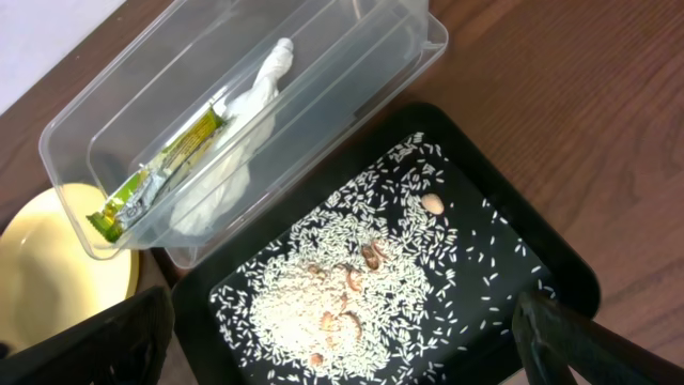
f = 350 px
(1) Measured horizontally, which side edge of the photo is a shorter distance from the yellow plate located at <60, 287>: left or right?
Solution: left
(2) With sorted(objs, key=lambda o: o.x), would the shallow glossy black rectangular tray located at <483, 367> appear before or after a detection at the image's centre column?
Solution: after
